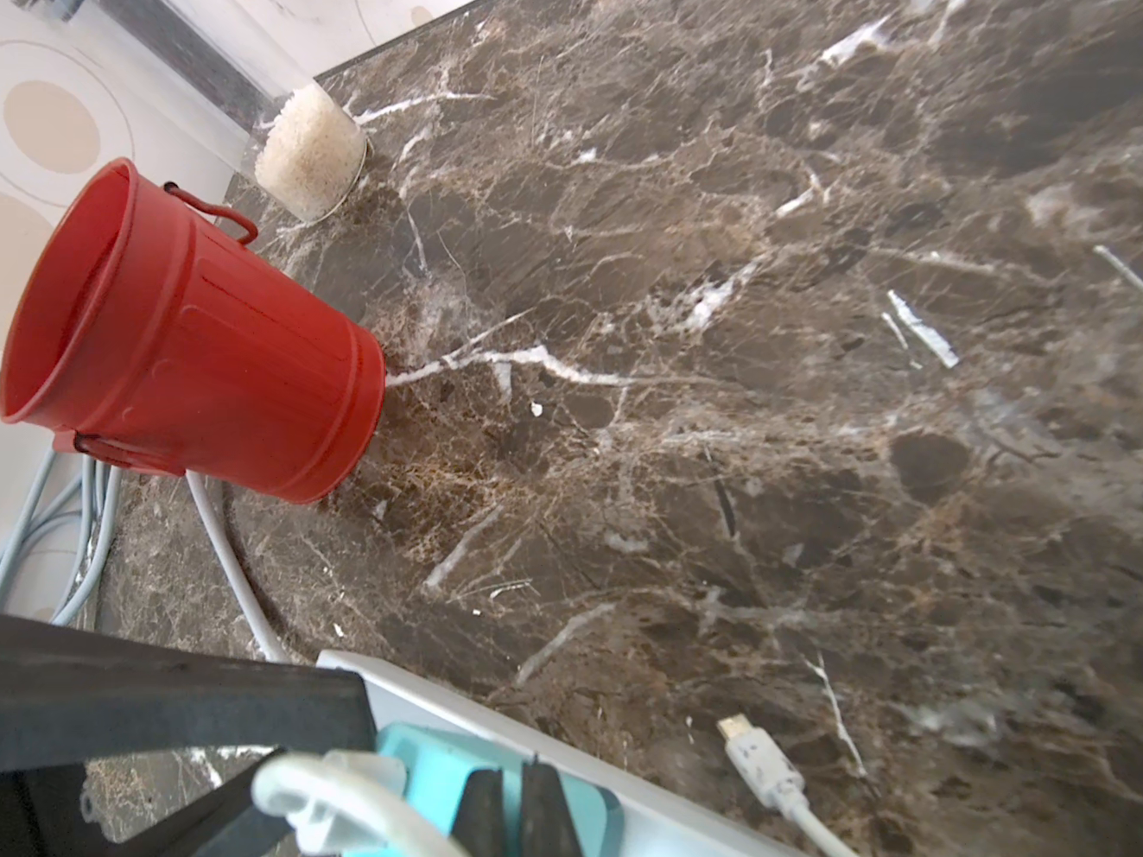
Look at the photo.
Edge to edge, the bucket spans 9 centimetres.
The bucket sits 20 centimetres from the camera.
